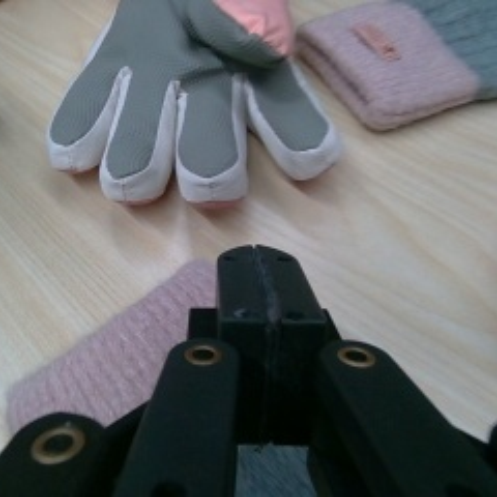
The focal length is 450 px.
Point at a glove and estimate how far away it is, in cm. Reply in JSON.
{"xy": [189, 71], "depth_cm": 19.0}
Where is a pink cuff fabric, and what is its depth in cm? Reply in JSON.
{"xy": [377, 54], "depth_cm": 20.8}
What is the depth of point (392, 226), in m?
0.17
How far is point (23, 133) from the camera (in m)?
0.22
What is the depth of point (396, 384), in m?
0.06
